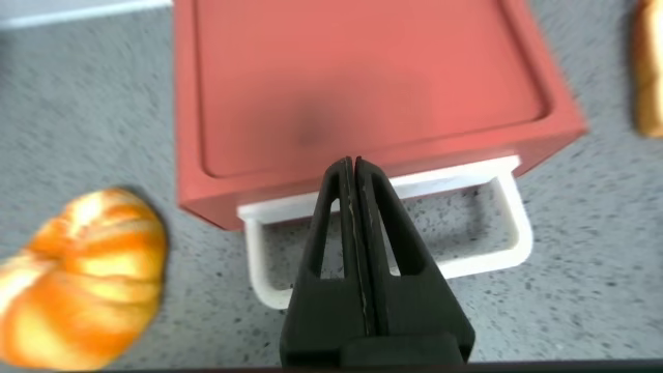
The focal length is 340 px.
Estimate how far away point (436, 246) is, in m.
0.216
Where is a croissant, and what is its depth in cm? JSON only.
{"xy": [89, 275], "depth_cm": 17.7}
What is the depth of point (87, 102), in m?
0.269
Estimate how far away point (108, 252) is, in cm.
18.5
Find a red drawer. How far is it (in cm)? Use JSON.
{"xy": [362, 93], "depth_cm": 17.0}
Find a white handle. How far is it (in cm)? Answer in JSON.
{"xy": [514, 224], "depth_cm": 17.5}
